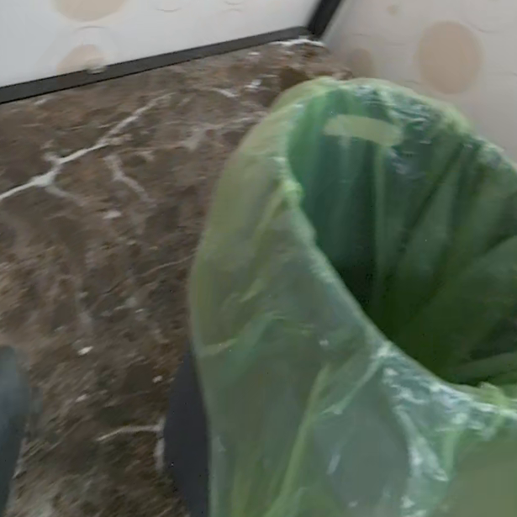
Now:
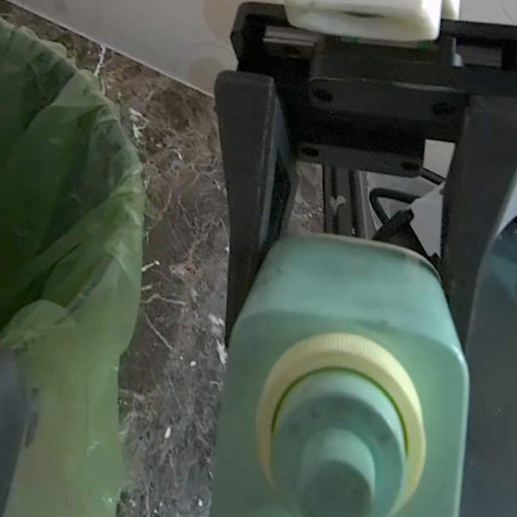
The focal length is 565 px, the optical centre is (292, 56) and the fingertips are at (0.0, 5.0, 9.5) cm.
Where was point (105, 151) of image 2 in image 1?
out of view
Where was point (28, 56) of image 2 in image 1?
[514, 188]
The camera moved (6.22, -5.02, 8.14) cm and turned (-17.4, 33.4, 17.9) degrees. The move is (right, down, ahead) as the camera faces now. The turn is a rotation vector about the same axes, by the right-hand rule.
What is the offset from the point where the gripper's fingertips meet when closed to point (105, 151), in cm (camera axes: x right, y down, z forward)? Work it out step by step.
Same point in image 1: out of view, so can't triangulate
Estimated depth ≈ 28.7 cm
Right of the camera ≈ -9.5 cm
Down from the camera ≈ 4.5 cm
From the fingertips = (right, down, depth) - fingertips = (-9.5, 4.5, 28.7) - (0.0, 5.0, 9.5) = (-9.5, -0.5, 19.2) cm
Between the fingers? no
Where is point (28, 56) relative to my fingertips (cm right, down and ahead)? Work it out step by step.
Same point in image 1: (514, 188)
Lens distortion: small
Corrected for the turn = (514, 188) rotated by (17.4, -33.4, -17.9) degrees = (176, -9)
Parallax in x = 176 - 28 = 148 px
Pixels from centre = 176 - 292 = -116 px
Depth = (focal length × move right - pixels from centre × move ahead) / parallax = (565 × 6.22 - (-116) × 8.14) / 148 = (3514.3 - (-944.24)) / 148 = 4458.54 / 148 = 30.1 cm
Right of the camera = (x - centre x) × depth / focal length = (28 - 292) × 30.1 / 565 = -14.1 cm
Down from the camera = (y - centre y) × depth / focal length = (56 - 56) × 30.1 / 565 = 0.0 cm
From the fingertips = (right, down, depth) - fingertips = (-14.1, 0.0, 30.1) - (0.0, 5.0, 9.5) = (-14.1, -5.0, 20.6) cm
Between the fingers? no
